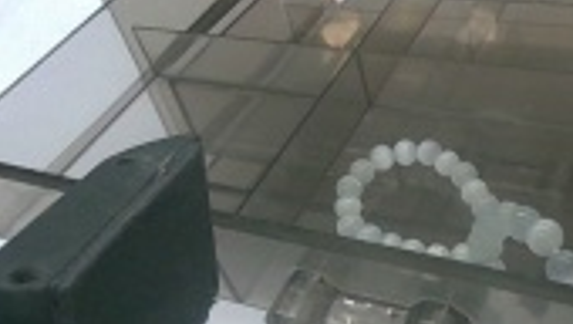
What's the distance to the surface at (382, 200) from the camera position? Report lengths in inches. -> 6.6 inches.
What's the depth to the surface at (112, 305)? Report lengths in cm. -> 7.7 centimeters.
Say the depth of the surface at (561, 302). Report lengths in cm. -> 10.2 centimeters.
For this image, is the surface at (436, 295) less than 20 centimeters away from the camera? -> Yes.
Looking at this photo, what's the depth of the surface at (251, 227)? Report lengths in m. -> 0.133 meters.
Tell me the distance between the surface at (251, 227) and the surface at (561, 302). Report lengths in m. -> 0.056 meters.
